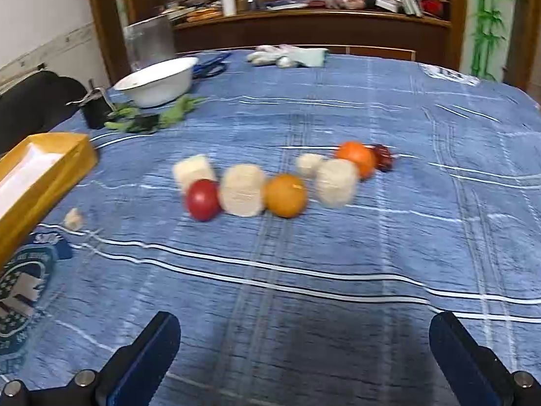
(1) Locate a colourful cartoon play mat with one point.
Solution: No colourful cartoon play mat in view.
(2) Does a 0.5 inches opening suffice to grasp the orange fruit at <285, 195> across its width?
Solution: No.
